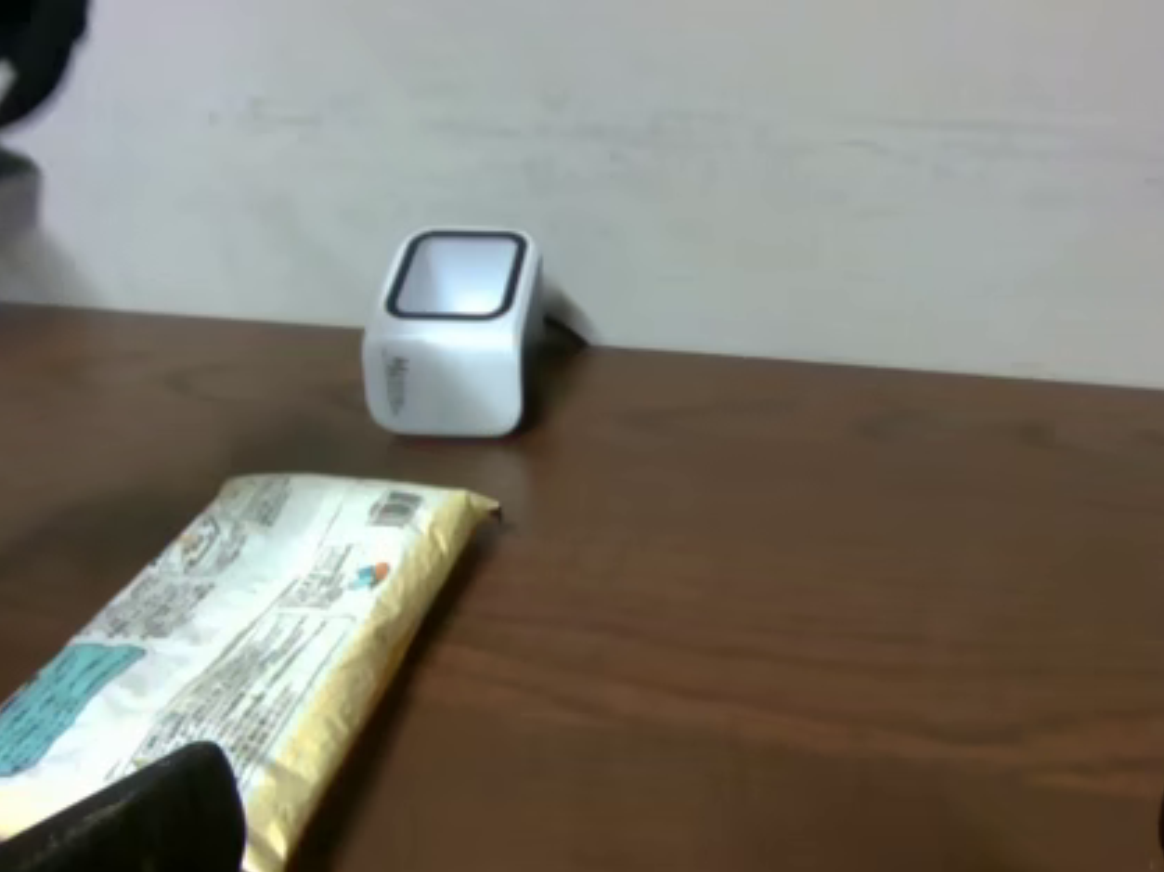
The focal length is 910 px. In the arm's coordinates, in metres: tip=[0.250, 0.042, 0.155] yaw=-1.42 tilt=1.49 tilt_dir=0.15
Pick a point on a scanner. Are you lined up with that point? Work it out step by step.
Scanner: pixel (458, 330)
Where the gripper would land if lowered vertically: below the picture
Offset right in the picture ≈ -0.130 m
Offset up in the picture ≈ 0.402 m
Picture right, in the arm's axes = (cos(yaw), sin(yaw)) = (cos(-1.42), sin(-1.42)) = (0.150, -0.989)
Picture up, in the arm's axes = (-sin(yaw), cos(yaw)) = (0.989, 0.150)
Move = offset right · picture right + offset up · picture up = -0.130 · (0.150, -0.989) + 0.402 · (0.989, 0.150) = (0.378, 0.189) m
Target = tip + move = (0.250, 0.042) + (0.378, 0.189) = (0.628, 0.231) m
Length of the move = √(0.378² + 0.189²) = 0.423 m
Lined up (within 0.02 m)? 0.423 ≥ 0.02, so no
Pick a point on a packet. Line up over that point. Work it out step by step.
Packet: pixel (199, 670)
Where the gripper would land if lowered vertically: below the picture
Offset right in the picture ≈ -0.165 m
Offset up in the picture ≈ 0.164 m
Picture right, in the arm's axes = (cos(yaw), sin(yaw)) = (cos(-1.42), sin(-1.42)) = (0.150, -0.989)
Picture up, in the arm's axes = (-sin(yaw), cos(yaw)) = (0.989, 0.150)
Move = offset right · picture right + offset up · picture up = -0.165 · (0.150, -0.989) + 0.164 · (0.989, 0.150) = (0.137, 0.188) m
Target = tip + move = (0.250, 0.042) + (0.137, 0.188) = (0.387, 0.230) m
Length of the move = √(0.137² + 0.188²) = 0.233 m
Already lined up (within 0.02 m)? 0.233 ≥ 0.02, so no
